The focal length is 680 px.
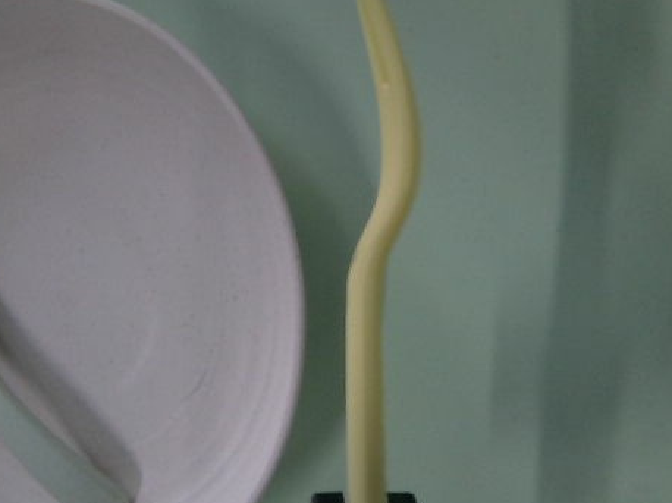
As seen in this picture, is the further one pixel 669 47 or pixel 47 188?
pixel 47 188

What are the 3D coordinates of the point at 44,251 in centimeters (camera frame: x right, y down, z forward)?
(-10.5, 0.0, 24.2)

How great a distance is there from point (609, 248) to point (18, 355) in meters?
0.206

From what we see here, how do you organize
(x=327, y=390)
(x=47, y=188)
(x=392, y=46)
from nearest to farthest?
1. (x=392, y=46)
2. (x=327, y=390)
3. (x=47, y=188)

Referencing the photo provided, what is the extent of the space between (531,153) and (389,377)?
0.255 ft

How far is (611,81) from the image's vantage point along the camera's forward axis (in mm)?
188

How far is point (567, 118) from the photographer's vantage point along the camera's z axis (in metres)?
0.191

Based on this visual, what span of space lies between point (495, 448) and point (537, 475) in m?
0.014

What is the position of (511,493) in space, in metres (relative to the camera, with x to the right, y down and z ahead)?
(0.051, 0.071, 0.197)

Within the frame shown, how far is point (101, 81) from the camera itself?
0.743 feet

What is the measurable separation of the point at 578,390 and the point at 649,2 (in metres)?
0.105

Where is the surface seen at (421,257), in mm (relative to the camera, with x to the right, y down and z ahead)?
(26, 2, 204)

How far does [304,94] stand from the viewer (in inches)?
8.43

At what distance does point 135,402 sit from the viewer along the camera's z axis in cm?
23.2

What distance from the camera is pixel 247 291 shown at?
0.216 m

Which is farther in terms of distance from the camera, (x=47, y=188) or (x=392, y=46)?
(x=47, y=188)

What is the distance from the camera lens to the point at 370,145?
0.684 ft

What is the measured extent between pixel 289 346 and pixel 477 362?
0.182ft

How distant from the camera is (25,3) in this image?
213mm

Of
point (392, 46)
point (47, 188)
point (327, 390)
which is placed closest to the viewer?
point (392, 46)

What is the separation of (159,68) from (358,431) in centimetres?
12.8

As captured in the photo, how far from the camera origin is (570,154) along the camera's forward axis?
0.627ft

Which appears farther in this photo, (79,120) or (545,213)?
(79,120)
